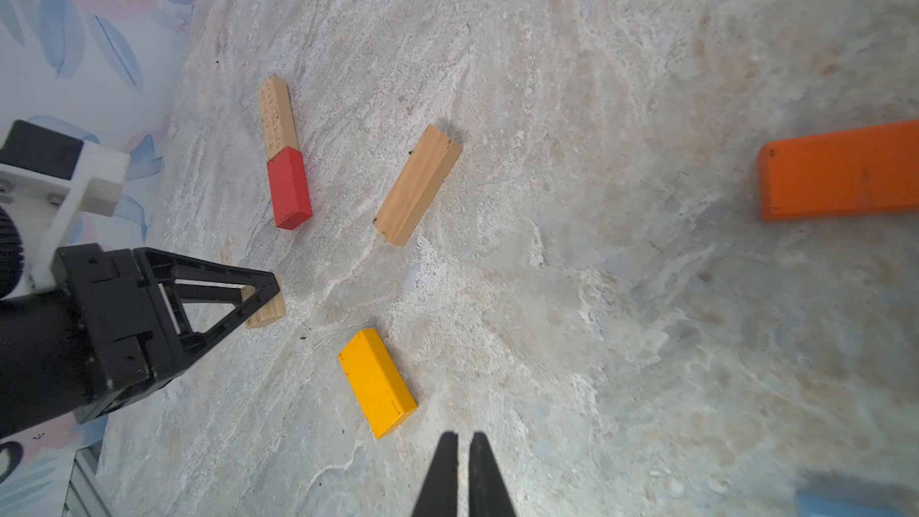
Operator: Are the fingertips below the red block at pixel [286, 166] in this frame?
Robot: yes
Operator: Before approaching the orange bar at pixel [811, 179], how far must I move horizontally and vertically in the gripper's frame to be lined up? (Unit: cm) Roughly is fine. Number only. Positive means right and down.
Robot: 14, -5
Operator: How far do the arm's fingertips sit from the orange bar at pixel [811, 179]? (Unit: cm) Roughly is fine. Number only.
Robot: 16
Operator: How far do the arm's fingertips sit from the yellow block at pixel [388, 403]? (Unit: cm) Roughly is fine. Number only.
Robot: 14
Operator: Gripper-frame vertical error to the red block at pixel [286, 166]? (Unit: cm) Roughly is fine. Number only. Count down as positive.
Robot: -2
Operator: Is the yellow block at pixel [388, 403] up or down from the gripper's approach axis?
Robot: down
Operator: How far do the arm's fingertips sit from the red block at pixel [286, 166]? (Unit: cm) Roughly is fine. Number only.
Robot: 28
